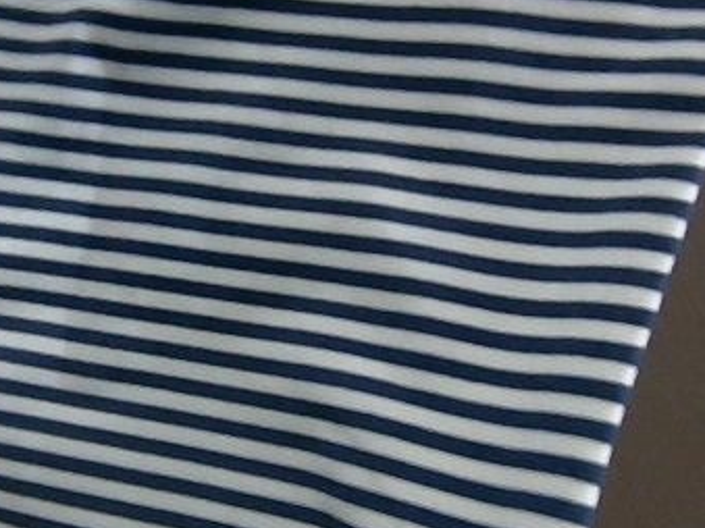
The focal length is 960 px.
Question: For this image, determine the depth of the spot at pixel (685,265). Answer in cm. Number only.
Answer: 18.3

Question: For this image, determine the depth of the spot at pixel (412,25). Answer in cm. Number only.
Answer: 20.6

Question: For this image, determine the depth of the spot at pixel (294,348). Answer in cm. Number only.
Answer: 19.5

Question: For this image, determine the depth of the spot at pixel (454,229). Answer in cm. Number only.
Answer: 19.3

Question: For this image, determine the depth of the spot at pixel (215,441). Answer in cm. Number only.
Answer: 19.3

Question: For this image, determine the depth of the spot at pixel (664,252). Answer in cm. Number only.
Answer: 18.1

